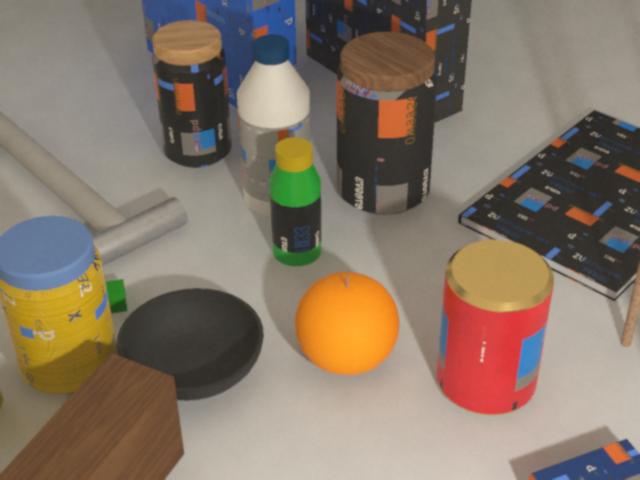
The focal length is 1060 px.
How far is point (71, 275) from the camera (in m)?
0.72
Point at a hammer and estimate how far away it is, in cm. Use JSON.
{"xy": [89, 202], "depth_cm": 93.1}
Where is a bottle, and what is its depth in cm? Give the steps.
Location: (269, 115)
Endpoints: (239, 125), (309, 125)
Span in pixels = 309 - 239 = 70 px
True span ≈ 6.0 cm
Distance = focal length · true span / span in pixels = 1060 · 6.0 / 70 = 90.9 cm
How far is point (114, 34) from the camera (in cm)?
122.4
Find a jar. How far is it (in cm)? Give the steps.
Location: (385, 122)
Endpoints: (387, 32), (387, 214)
Span in pixels = 214 - 32 = 182 px
True span ≈ 15.9 cm
Distance = focal length · true span / span in pixels = 1060 · 15.9 / 182 = 92.6 cm
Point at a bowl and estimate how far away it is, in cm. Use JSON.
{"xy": [194, 340], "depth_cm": 82.4}
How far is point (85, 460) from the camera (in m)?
0.64
